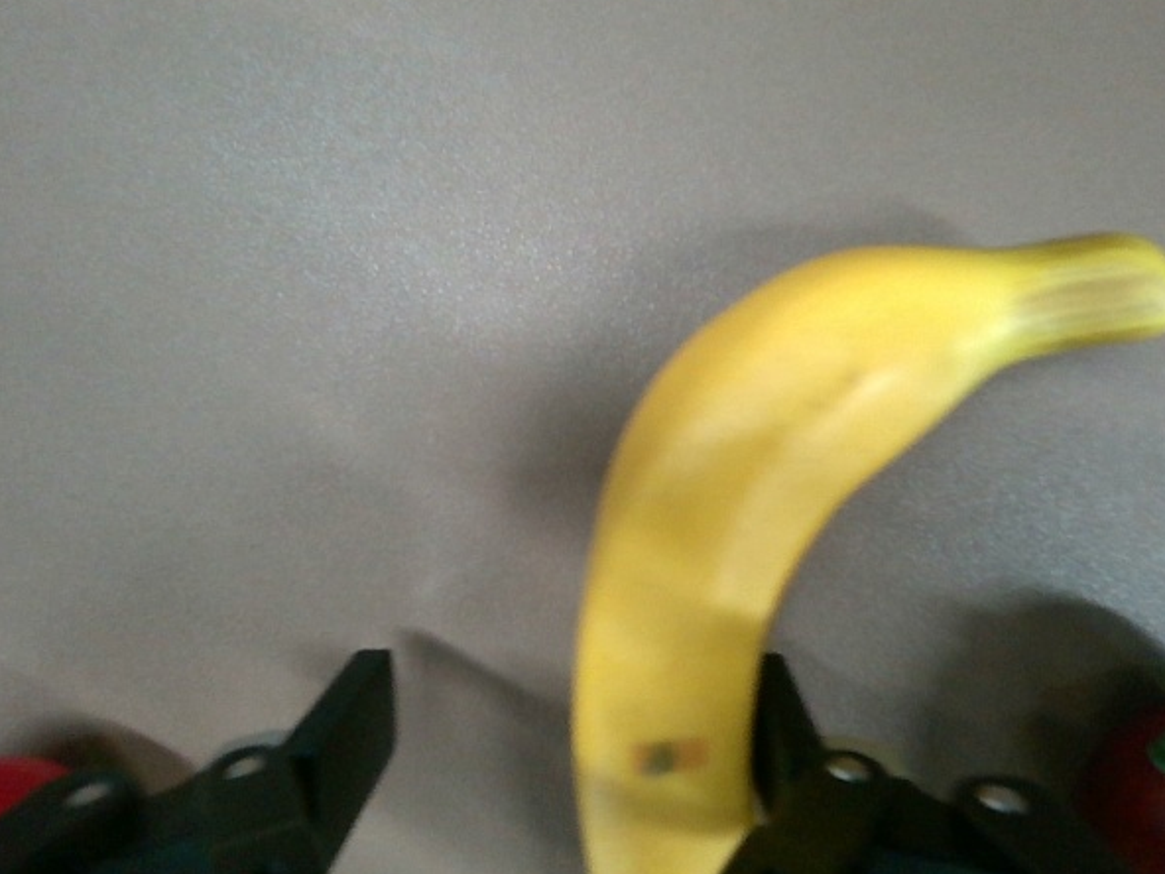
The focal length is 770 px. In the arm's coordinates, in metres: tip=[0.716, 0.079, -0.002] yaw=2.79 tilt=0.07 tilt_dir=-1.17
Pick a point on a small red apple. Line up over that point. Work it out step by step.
Small red apple: at (1158, 790)
Going straight down, the gripper lands at: (568, 708)
Offset right in the image ≈ 0.101 m
Offset up in the image ≈ 0.002 m
Image right, in the arm's axes = (cos(yaw), sin(yaw)) = (cos(2.79), sin(2.79)) = (-0.939, 0.344)
Image up, in the arm's axes = (-sin(yaw), cos(yaw)) = (-0.344, -0.939)
Move = offset right · image right + offset up · image up = 0.101 · (-0.939, 0.344) + 0.002 · (-0.344, -0.939) = (-0.096, 0.033) m
Goal = tip + move = (0.716, 0.079) + (-0.096, 0.033) = (0.620, 0.112) m
Distance to move = √((-0.096)² + 0.033²) = 0.102 m
Lined up already (within 0.02 m)? 0.102 ≥ 0.02, so no
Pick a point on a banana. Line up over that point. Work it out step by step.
Banana: at (821, 373)
Going straight down, the gripper lands at: (568, 708)
Offset right in the image ≈ 0.048 m
Offset up in the image ≈ 0.071 m
Image right, in the arm's axes = (cos(yaw), sin(yaw)) = (cos(2.79), sin(2.79)) = (-0.939, 0.344)
Image up, in the arm's axes = (-sin(yaw), cos(yaw)) = (-0.344, -0.939)
Move = offset right · image right + offset up · image up = 0.048 · (-0.939, 0.344) + 0.071 · (-0.344, -0.939) = (-0.069, -0.050) m
Goal = tip + move = (0.716, 0.079) + (-0.069, -0.050) = (0.647, 0.029) m
Distance to move = √((-0.069)² + (-0.050)²) = 0.085 m
Lined up already (within 0.02 m)? 0.085 ≥ 0.02, so no
